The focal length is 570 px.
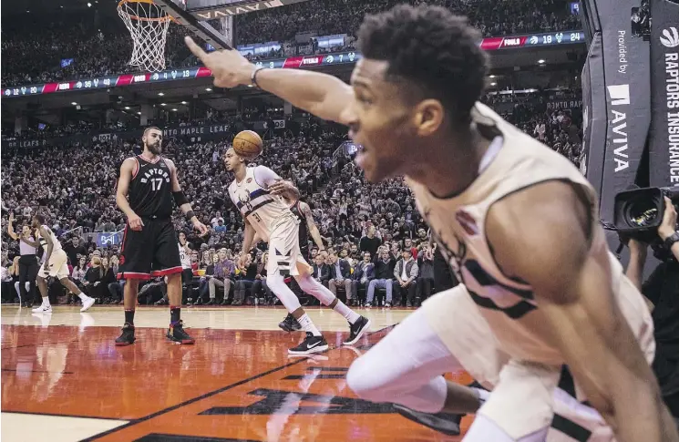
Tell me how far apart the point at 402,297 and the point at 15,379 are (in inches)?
293

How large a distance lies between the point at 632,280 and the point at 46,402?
2905 millimetres

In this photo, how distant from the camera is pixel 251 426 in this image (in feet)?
8.23

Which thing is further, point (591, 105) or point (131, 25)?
point (131, 25)

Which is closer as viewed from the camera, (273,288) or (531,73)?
(273,288)

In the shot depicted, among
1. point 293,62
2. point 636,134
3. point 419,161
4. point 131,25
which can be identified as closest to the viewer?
point 419,161

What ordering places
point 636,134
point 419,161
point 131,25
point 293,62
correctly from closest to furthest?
1. point 419,161
2. point 636,134
3. point 131,25
4. point 293,62

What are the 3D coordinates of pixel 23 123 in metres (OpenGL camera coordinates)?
(-16.32, 5.03, -29.34)

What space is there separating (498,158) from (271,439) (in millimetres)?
1662

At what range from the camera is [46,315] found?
9117 millimetres

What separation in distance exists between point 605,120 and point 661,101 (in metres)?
0.43

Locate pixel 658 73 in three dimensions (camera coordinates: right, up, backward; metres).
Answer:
(2.51, 1.16, -4.48)

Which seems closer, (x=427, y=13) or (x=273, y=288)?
(x=427, y=13)

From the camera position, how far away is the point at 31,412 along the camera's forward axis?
111 inches

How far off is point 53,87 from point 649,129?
26648 mm

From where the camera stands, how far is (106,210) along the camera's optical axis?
1867 cm

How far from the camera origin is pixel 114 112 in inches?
1162

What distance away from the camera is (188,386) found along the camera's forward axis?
3.40m

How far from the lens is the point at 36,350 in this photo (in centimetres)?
502

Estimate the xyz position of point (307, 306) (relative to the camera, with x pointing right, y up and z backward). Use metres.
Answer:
(-0.61, -1.63, -10.79)

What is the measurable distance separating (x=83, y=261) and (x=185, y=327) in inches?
303

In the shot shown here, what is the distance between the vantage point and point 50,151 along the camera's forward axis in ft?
85.2

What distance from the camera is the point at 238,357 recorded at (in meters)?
4.50
